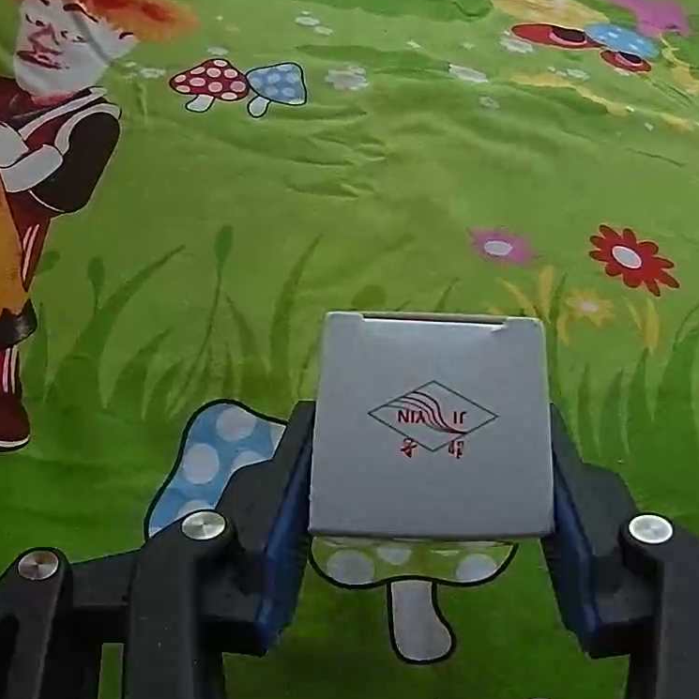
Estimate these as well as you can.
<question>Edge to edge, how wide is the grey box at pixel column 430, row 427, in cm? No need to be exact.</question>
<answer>4 cm.</answer>
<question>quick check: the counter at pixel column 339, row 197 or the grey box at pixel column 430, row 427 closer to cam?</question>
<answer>The grey box.</answer>
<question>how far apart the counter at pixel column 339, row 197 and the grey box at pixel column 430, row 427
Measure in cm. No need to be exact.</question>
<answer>14 cm.</answer>
